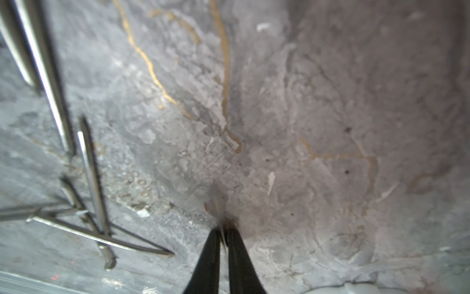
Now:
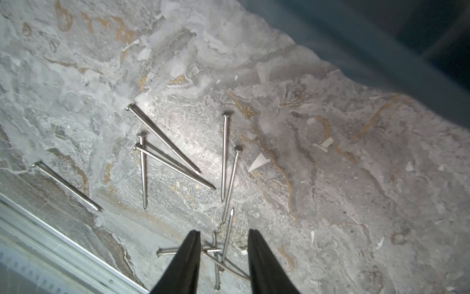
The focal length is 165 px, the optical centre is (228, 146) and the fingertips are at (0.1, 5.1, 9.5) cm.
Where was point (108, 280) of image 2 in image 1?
out of view
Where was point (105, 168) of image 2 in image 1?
out of view
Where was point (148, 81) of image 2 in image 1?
out of view
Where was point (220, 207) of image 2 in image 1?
[47, 115]
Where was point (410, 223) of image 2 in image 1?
[462, 153]
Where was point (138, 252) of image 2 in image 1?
out of view
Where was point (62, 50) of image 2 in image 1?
out of view
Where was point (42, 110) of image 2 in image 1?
out of view
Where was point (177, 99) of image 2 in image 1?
out of view
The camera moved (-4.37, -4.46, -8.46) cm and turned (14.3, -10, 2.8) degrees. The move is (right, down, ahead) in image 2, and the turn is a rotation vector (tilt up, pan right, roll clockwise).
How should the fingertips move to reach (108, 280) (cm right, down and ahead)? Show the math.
In image 1: out of view, so can't triangulate
Depth ~ 21.4 cm
Right of the camera ~ -15.6 cm
Down from the camera ~ 16.3 cm
Offset = (right, down, depth) - fingertips = (-15.6, 16.3, 21.4) - (0.1, 5.1, 9.5) = (-15.7, 11.2, 11.9) cm
Would closing now pinch that exact spot? no
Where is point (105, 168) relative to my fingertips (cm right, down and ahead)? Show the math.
In image 1: out of view, so can't triangulate
Depth ~ 15.2 cm
Right of the camera = (x - centre x) * depth / focal length = (105 - 228) * 15.2 / 165 = -11.3 cm
Down from the camera = (y - centre y) * depth / focal length = (168 - 146) * 15.2 / 165 = 2.0 cm
Offset = (right, down, depth) - fingertips = (-11.3, 2.0, 15.2) - (0.1, 5.1, 9.5) = (-11.4, -3.1, 5.7) cm
Would closing now pinch that exact spot? no
